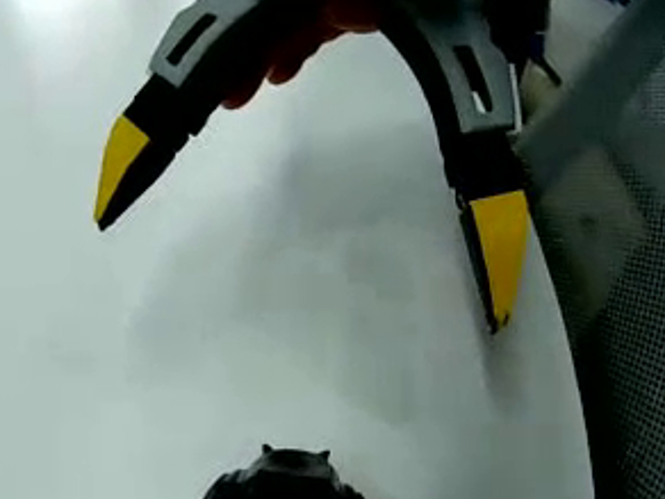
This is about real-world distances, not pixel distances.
### Quick check: how far is the spot at (411, 119) from the spot at (322, 436)?
Measured point to point, the spot at (411, 119) and the spot at (322, 436) are 26.5 cm apart.

### depth from camera for the spot at (454, 367)
In this image, the depth of the spot at (454, 367) is roughly 21.3 cm.

### Say which is nearer to the lens: the spot at (42, 406) or the spot at (331, 87).
Between the spot at (331, 87) and the spot at (42, 406), the nearer to the camera turns out to be the spot at (42, 406).

### How far back from the lens is the spot at (411, 119)?
Along the camera's viewing axis, the spot at (411, 119) is 37.0 cm out.

